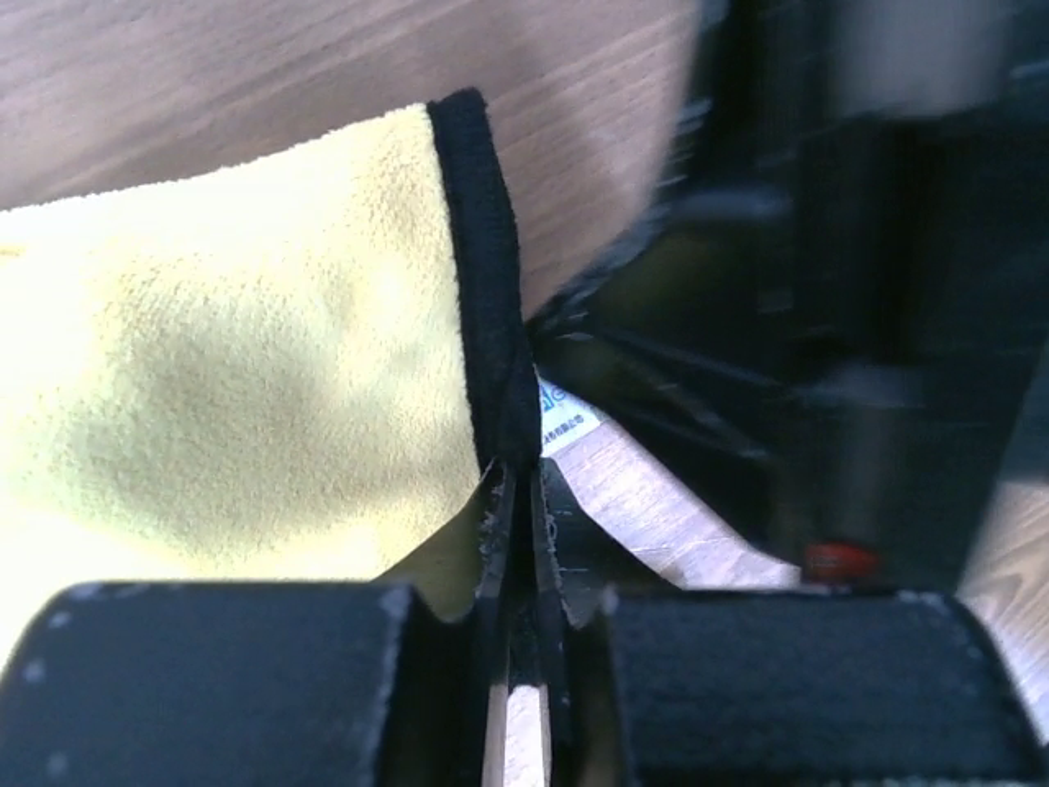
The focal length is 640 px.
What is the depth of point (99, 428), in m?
0.140
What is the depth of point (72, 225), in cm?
13.8
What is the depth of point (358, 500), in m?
0.160
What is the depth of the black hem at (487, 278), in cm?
14.7
